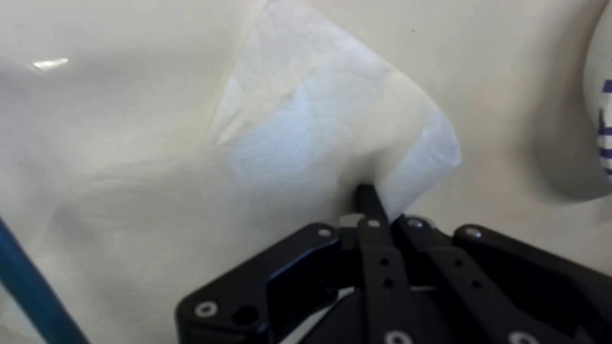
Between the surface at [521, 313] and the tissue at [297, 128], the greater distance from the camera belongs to the tissue at [297, 128].
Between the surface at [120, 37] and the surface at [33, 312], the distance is nine centimetres.
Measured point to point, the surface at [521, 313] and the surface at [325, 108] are ten centimetres apart.
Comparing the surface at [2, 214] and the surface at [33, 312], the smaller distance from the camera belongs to the surface at [33, 312].
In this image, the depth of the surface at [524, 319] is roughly seven centimetres.
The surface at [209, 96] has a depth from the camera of thirteen centimetres.
